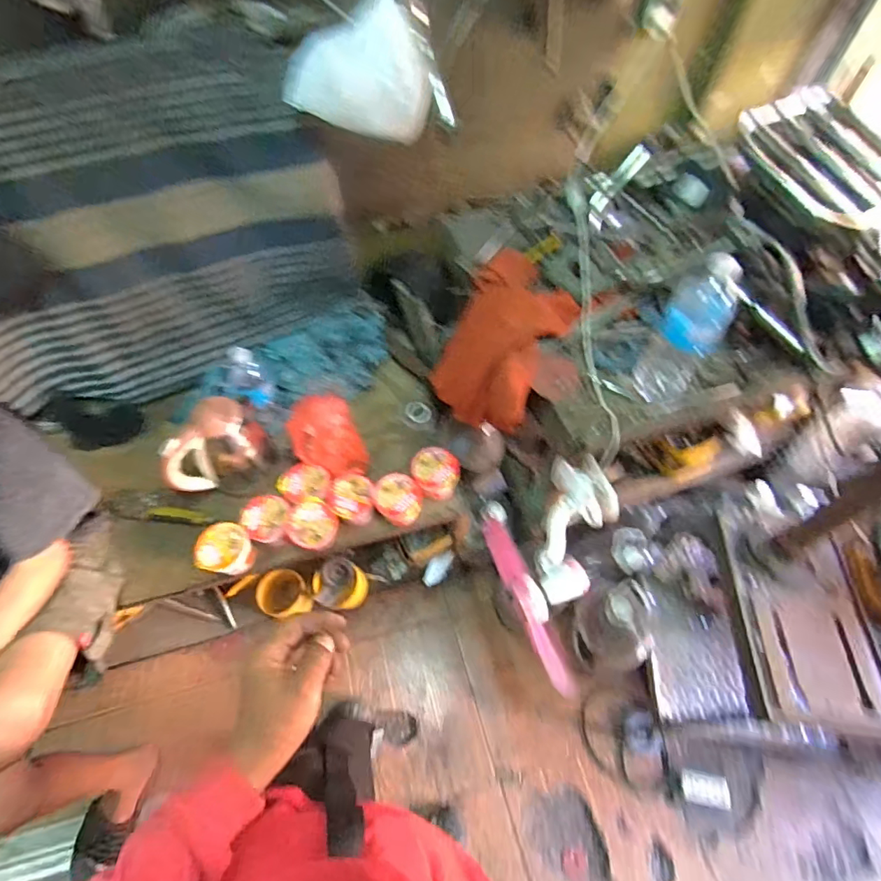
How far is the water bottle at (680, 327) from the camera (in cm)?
72.1
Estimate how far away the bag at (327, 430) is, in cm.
108.2
